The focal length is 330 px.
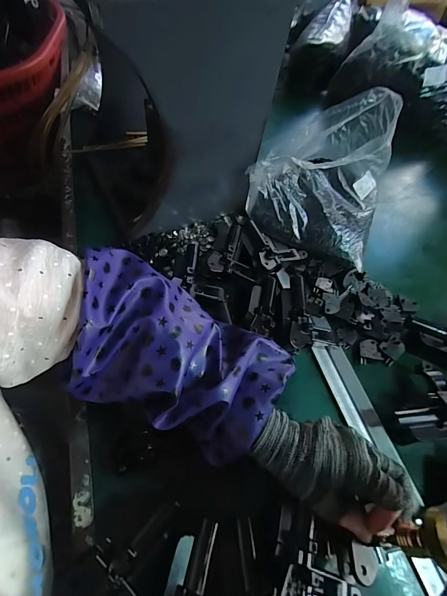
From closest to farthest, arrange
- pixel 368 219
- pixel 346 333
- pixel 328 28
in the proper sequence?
pixel 346 333, pixel 368 219, pixel 328 28

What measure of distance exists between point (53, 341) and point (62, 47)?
2.967 ft

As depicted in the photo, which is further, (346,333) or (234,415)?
(346,333)

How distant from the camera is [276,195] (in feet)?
1.520

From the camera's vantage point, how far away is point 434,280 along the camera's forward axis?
0.541 meters

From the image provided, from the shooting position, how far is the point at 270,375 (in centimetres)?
28.6

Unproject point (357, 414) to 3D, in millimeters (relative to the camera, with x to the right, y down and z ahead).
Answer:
(145, 126, 386)

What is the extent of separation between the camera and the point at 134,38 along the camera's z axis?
1.100 feet

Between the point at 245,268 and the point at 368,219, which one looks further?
the point at 368,219

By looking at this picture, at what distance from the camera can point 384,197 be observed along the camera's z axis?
0.594 m

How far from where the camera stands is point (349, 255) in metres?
0.481

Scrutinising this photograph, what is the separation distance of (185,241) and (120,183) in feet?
0.565

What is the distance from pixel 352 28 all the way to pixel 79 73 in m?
0.695

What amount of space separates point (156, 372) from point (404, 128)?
801 mm

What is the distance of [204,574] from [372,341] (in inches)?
12.15

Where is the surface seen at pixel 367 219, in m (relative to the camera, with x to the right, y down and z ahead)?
(0.214, -0.120, 0.510)

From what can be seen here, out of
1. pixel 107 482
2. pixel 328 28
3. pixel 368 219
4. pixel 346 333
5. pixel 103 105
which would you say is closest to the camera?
pixel 107 482

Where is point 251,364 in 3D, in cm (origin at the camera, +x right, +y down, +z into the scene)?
(2.2, 5.6, 29.1)

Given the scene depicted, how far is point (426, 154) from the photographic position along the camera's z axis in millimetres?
771

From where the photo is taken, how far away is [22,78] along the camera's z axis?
60.2cm

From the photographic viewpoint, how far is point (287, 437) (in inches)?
11.02

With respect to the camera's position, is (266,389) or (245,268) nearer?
(266,389)

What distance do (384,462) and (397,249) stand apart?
0.387 m
